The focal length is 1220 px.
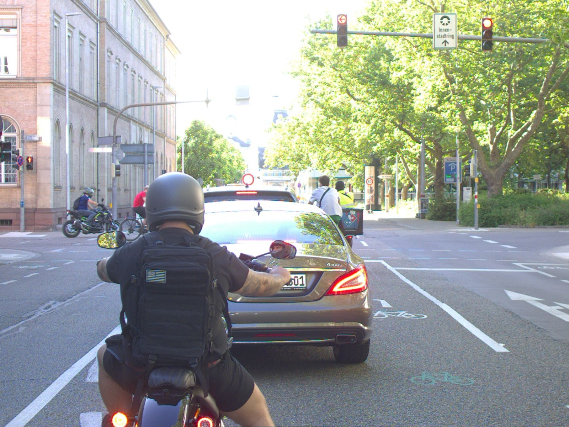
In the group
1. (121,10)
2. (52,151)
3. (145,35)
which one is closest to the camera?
(52,151)

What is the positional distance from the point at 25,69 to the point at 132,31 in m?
19.3

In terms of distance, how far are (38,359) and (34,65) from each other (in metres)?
38.3

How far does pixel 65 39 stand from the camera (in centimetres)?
5064

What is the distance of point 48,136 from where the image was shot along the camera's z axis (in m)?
48.1

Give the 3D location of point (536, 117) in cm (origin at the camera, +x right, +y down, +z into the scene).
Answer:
(1397, -526, 6745)

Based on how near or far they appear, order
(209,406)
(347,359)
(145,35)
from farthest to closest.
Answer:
1. (145,35)
2. (347,359)
3. (209,406)

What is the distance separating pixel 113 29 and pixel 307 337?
52700mm

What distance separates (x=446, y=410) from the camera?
340 inches

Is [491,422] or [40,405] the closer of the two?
[491,422]

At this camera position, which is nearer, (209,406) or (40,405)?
(209,406)

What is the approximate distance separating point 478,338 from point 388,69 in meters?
57.0

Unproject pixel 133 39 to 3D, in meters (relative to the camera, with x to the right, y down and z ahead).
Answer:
(-8.34, -9.54, 67.37)

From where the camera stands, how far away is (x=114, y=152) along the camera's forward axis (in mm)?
60767

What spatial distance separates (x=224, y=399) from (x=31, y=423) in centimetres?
345

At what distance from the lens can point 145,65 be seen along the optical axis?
2855 inches

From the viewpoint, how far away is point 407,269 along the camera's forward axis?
81.1 ft

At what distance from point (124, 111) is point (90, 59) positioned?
8.70 metres

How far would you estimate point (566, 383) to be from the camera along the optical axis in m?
9.90

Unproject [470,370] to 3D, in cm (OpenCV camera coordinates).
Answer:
(161, 135, 1055)

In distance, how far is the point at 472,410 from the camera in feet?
28.2

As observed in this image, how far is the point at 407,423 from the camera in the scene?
8220 mm

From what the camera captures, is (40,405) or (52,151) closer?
(40,405)
